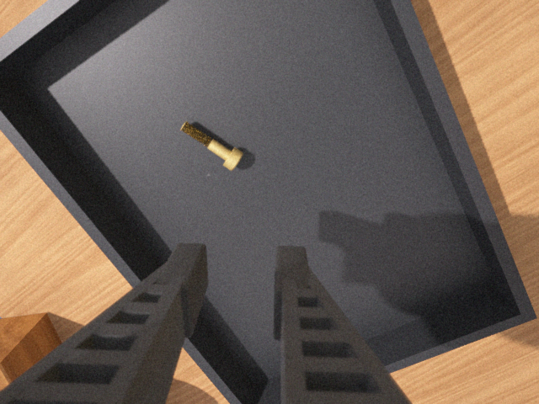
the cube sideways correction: 12 cm to the left
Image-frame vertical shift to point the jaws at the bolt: up
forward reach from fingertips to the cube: 5 cm
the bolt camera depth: 16 cm
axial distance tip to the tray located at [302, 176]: 6 cm
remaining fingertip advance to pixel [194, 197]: 7 cm
